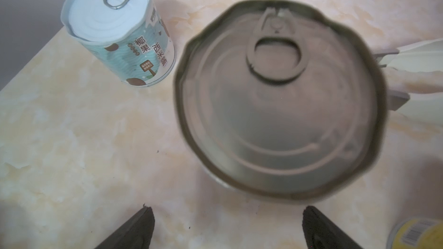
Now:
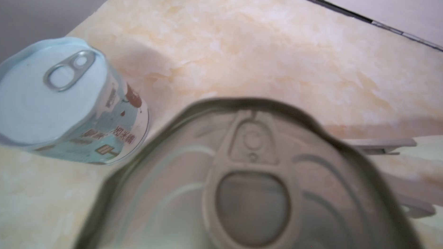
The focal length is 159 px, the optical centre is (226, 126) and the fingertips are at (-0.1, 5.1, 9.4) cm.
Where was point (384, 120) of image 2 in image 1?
[376, 44]
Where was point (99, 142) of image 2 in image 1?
[143, 56]
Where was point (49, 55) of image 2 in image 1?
out of view
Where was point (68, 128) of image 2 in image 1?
[128, 29]
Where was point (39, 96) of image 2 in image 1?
[101, 11]
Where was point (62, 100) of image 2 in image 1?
[120, 14]
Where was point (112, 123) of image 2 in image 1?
[154, 37]
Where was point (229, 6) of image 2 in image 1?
out of view
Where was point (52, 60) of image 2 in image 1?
out of view
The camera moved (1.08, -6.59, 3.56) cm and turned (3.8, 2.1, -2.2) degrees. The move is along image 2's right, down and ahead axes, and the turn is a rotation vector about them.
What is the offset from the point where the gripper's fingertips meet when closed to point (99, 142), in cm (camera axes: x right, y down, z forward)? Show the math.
In image 1: (143, 56)
Lens distortion: small
Corrected for the turn = (143, 56) rotated by (-3.8, -2.1, 2.2) degrees = (140, 64)
Parallax in y = 64 − 142 = -78 px
Pixels from centre = 64 − 126 = -62 px
Depth = (focal length × move down − pixels from centre × move ahead) / parallax = (159 × (-6.59) − (-62) × 3.56) / (-78) = (-1047.81 − (-220.72)) / (-78) = -827.09 / (-78) = 10.6 cm
Right of the camera = (x − centre x) × depth / focal length = (99 − 226) × 10.6 / 159 = -8.5 cm
Down from the camera = (y − centre y) × depth / focal length = (142 − 126) × 10.6 / 159 = 1.1 cm
Offset = (right, down, depth) − fingertips = (-8.5, 1.1, 10.6) − (-0.1, 5.1, 9.4) = (-8.4, -4.0, 1.2) cm
Would the fingertips close on that exact spot? no
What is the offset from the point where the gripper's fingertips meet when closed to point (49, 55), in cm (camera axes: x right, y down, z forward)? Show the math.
In image 1: out of view, so can't triangulate
Estimated depth ≈ 10.7 cm
Right of the camera ≈ -12.0 cm
Down from the camera ≈ -4.5 cm
Offset = (right, down, depth) − fingertips = (-12.0, -4.5, 10.7) − (-0.1, 5.1, 9.4) = (-11.9, -9.6, 1.3) cm
Would the fingertips close on that exact spot? no
